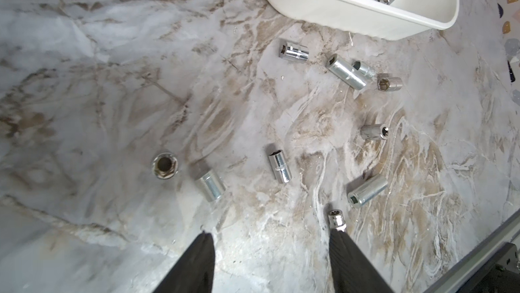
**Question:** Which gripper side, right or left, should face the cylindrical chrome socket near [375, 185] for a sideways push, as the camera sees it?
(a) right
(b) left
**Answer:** a

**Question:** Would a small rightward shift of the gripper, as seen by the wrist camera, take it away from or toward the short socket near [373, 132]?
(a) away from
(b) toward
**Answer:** b

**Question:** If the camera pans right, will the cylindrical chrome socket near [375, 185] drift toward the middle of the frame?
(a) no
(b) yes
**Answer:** b

